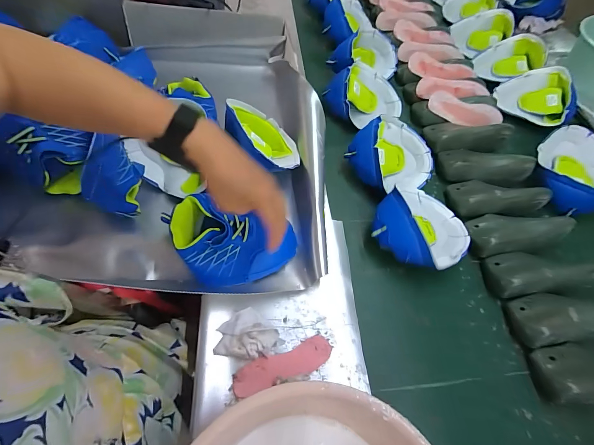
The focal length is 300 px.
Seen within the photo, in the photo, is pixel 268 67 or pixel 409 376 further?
pixel 268 67

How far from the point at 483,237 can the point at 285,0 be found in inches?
40.70

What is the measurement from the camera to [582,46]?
944 mm

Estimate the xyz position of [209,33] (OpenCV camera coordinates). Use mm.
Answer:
(-216, -467, 742)

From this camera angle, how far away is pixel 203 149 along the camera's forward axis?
0.324m

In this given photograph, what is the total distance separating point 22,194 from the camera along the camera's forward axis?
1.674ft

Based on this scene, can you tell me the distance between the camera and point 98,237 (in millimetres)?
520

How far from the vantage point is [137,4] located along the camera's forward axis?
27.27 inches

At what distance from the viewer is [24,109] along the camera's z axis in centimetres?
27.5

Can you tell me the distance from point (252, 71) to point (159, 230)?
0.513m

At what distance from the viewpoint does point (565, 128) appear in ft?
2.380

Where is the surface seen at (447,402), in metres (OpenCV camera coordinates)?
(0.237, 0.283, 0.472)

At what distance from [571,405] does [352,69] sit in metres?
0.797

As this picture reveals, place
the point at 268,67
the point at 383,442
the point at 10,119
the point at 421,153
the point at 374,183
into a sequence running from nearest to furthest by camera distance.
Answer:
1. the point at 383,442
2. the point at 10,119
3. the point at 374,183
4. the point at 421,153
5. the point at 268,67

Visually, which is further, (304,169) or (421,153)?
(421,153)

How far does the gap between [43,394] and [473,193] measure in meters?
0.741

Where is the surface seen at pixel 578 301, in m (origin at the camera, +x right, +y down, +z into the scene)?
(0.505, 0.142, 0.538)

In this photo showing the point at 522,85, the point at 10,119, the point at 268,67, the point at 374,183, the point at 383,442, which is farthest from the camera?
the point at 522,85

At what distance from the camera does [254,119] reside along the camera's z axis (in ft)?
2.043

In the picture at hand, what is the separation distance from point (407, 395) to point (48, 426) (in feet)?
1.487

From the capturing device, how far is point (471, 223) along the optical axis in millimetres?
642

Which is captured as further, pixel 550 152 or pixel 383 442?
pixel 550 152

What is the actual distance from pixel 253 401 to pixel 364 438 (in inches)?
6.07
